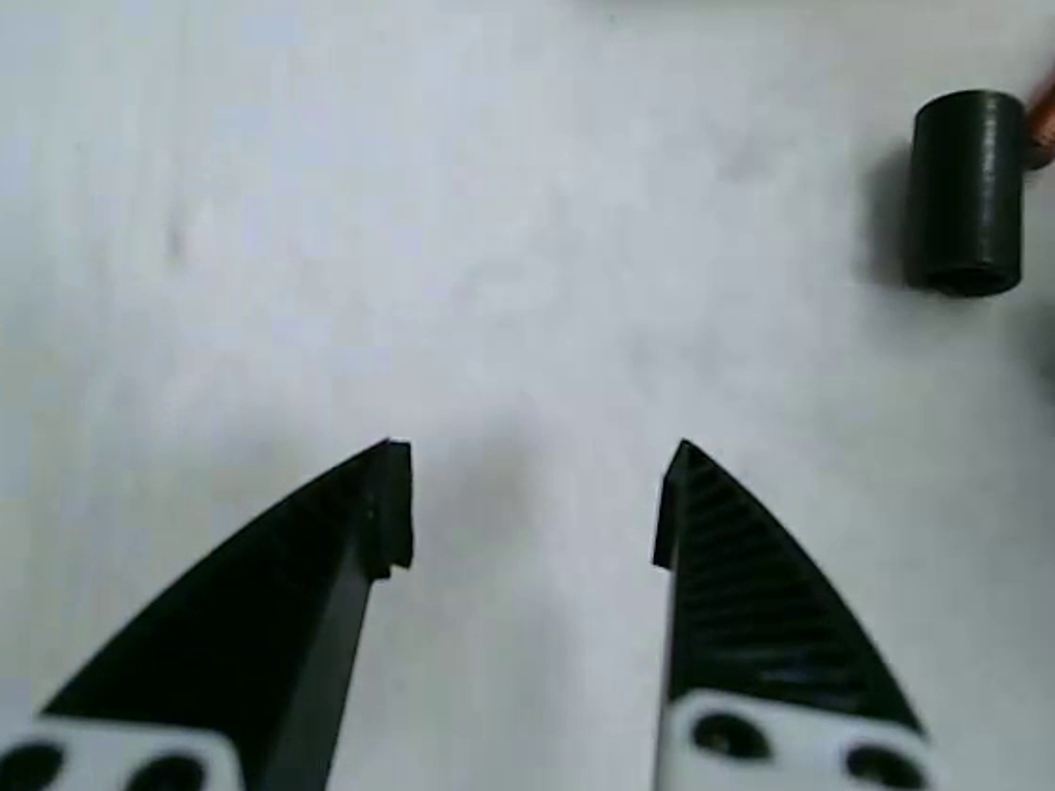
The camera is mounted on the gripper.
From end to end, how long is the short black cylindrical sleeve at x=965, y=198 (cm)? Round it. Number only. 4
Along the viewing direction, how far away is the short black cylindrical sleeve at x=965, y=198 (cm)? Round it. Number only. 15
